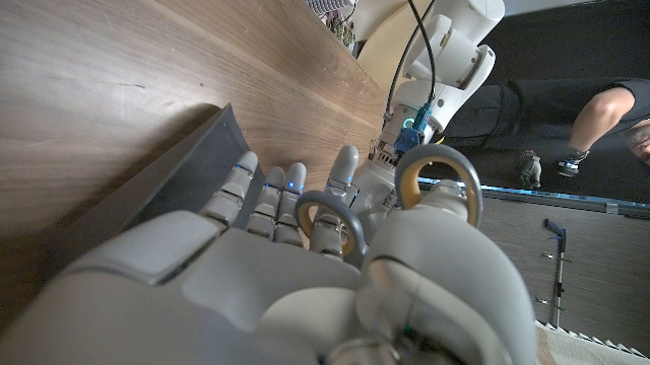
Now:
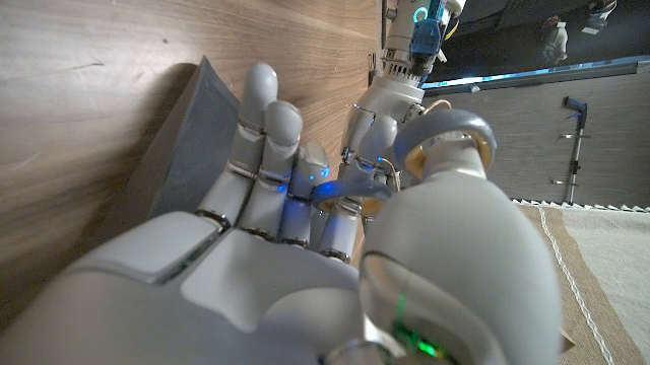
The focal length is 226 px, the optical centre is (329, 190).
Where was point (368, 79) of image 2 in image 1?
[367, 159]
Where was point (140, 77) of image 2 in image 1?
[170, 105]
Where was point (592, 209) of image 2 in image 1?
[577, 337]
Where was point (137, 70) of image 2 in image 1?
[170, 99]
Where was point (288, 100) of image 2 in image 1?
[293, 157]
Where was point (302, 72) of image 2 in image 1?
[309, 138]
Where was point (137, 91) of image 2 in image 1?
[163, 114]
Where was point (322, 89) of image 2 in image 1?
[325, 156]
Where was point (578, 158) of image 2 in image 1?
[561, 281]
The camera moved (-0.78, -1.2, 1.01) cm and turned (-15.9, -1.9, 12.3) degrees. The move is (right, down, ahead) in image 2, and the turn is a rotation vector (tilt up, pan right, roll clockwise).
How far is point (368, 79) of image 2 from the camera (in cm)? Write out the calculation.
Match in image 1: (367, 159)
Lens distortion: small, but non-square pixels can throw off triangulation
Depth ~ 57.3 cm
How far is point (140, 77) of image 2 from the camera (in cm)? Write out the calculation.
Match in image 1: (170, 105)
Lens distortion: small, but non-square pixels can throw off triangulation
Depth ~ 16.4 cm
